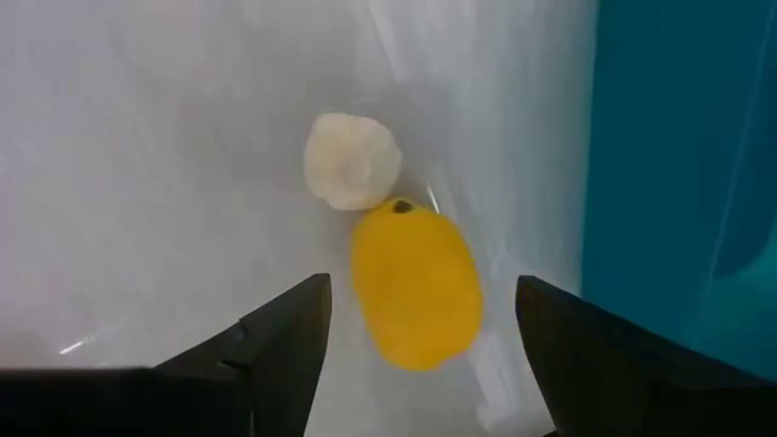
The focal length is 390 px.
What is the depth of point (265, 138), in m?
0.14
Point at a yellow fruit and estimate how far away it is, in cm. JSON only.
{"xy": [415, 285], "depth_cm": 12.1}
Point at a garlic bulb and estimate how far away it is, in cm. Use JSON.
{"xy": [350, 160], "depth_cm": 12.3}
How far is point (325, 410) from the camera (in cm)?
19.4
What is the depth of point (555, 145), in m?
0.16
